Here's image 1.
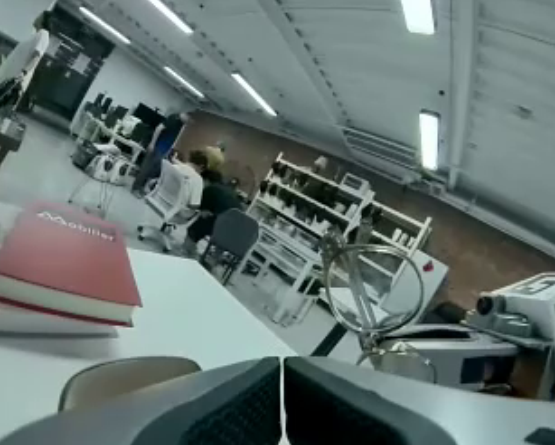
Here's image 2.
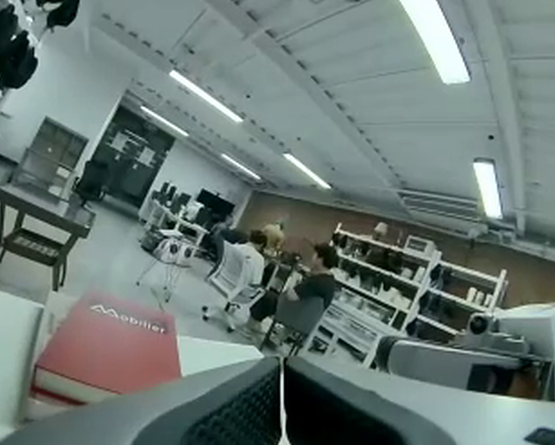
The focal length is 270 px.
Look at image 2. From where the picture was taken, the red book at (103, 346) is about 30 cm away.
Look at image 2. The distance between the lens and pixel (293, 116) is 385 cm.
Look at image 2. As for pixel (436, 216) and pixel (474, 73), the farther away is pixel (436, 216).
